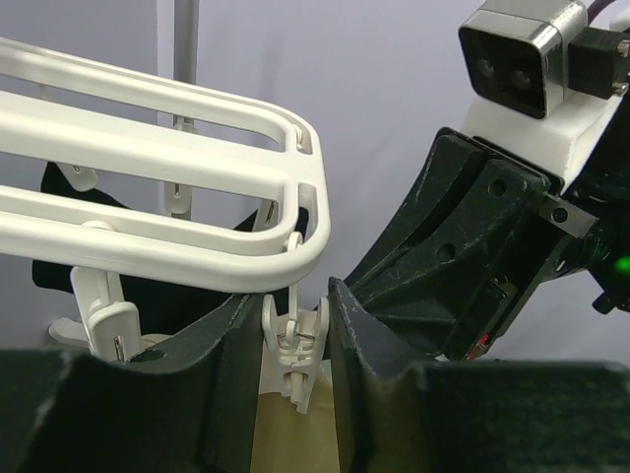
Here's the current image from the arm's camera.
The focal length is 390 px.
Straight-line range from the fingertips to the clip at pixel (295, 357): 1 inch.
